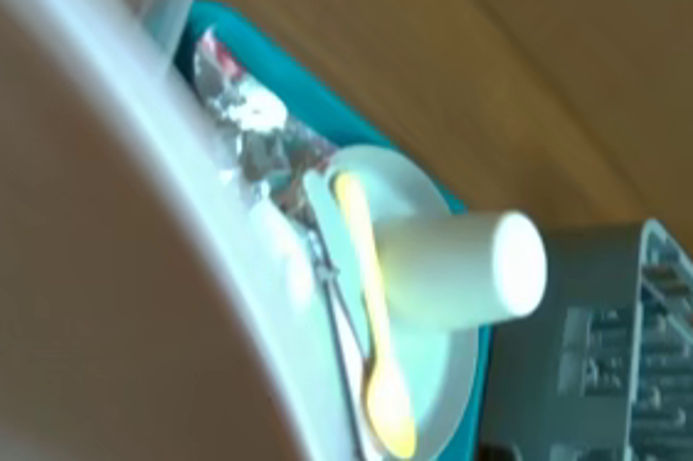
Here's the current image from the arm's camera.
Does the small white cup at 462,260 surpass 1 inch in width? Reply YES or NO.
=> YES
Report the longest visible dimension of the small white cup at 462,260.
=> Roughly 3.5 inches at its longest.
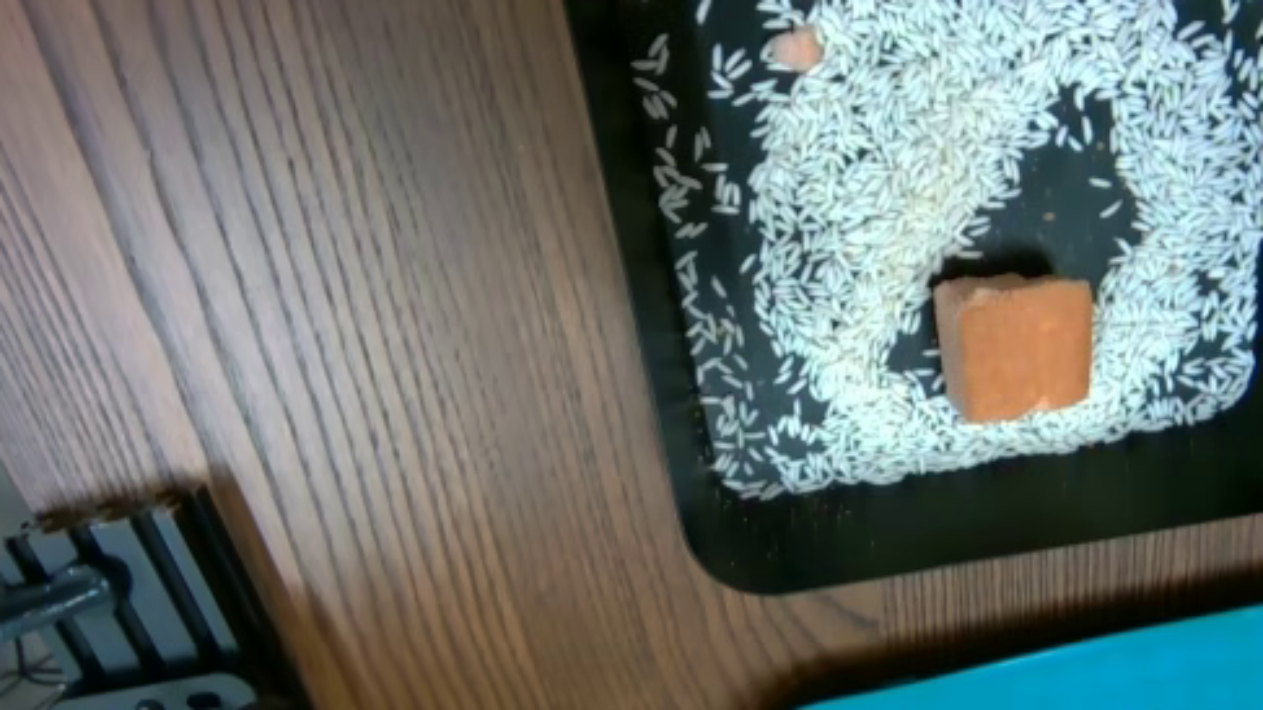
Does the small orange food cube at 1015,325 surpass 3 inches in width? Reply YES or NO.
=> NO
